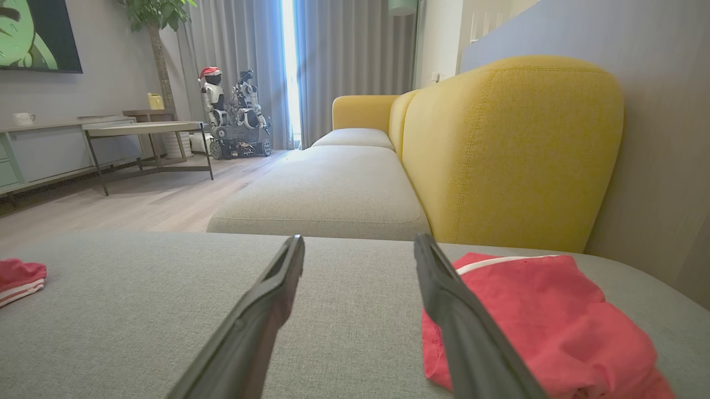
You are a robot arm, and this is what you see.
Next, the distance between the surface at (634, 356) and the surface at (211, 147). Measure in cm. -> 369.3 cm
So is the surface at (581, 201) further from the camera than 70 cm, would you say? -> nope
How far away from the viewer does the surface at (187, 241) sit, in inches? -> 17.6 in
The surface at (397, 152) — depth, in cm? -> 172.7 cm
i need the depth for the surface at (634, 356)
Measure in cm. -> 18.9 cm
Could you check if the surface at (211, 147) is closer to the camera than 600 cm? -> yep
